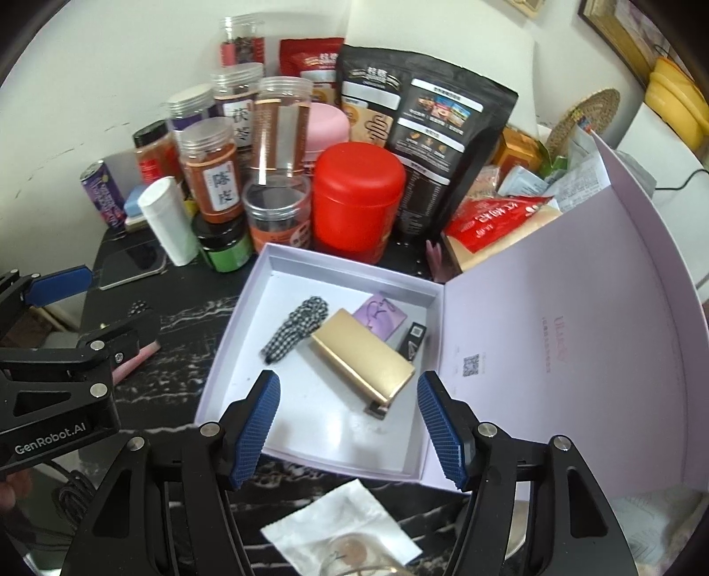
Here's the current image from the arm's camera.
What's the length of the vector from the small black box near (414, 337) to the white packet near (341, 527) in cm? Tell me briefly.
About 23.7 centimeters apart.
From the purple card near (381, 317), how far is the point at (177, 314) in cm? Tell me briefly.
The distance is about 27.4 centimeters.
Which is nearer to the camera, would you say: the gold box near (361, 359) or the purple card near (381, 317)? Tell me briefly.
The gold box is the nearer one.
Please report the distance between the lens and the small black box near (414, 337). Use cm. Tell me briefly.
I'd estimate 30.7 centimeters.
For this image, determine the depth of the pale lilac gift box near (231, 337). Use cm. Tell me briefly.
I'd say 27.1 centimeters.
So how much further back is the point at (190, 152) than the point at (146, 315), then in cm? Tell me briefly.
It's 10.0 centimeters farther away.
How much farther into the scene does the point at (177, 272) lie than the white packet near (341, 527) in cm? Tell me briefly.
About 12.8 centimeters.
